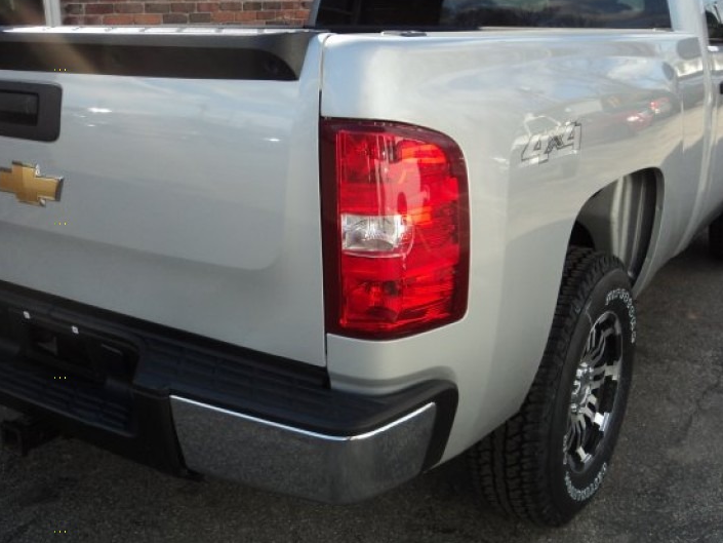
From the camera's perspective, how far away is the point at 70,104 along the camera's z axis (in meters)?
2.09

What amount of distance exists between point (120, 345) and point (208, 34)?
2.62ft

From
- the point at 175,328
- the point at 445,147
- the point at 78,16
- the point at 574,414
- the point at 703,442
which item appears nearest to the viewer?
the point at 445,147

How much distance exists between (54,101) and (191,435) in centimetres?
88

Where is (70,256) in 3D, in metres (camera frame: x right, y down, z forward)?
(-0.76, -0.04, 2.27)

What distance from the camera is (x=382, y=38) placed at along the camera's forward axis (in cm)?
177

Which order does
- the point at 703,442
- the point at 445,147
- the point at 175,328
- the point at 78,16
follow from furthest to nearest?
the point at 78,16 > the point at 703,442 > the point at 175,328 > the point at 445,147

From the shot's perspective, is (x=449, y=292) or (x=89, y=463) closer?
(x=449, y=292)

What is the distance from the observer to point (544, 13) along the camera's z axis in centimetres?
352

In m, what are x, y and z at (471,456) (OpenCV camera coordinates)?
(0.31, 0.52, 2.47)

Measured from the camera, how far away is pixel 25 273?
2.40m

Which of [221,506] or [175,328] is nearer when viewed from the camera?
[175,328]

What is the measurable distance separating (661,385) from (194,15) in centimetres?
468

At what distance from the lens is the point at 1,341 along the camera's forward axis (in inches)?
97.3

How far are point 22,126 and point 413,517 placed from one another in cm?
164

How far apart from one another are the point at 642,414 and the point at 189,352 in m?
2.09

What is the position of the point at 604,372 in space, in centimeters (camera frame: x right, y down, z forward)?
(81, 34, 289)

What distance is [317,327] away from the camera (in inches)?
73.5

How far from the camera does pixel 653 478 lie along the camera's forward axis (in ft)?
9.77

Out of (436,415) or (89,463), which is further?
(89,463)

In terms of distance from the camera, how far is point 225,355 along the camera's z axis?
2.03m

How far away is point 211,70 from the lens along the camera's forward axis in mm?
1874

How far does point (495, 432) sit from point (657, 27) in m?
1.81
